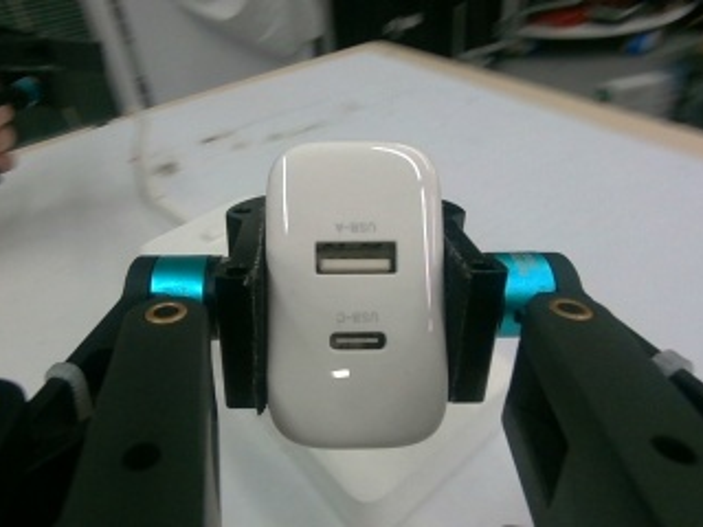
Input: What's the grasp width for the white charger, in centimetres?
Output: 3.5 cm
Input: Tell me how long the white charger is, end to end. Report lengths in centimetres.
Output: 6.2 cm
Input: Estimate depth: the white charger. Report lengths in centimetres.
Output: 9.7 cm
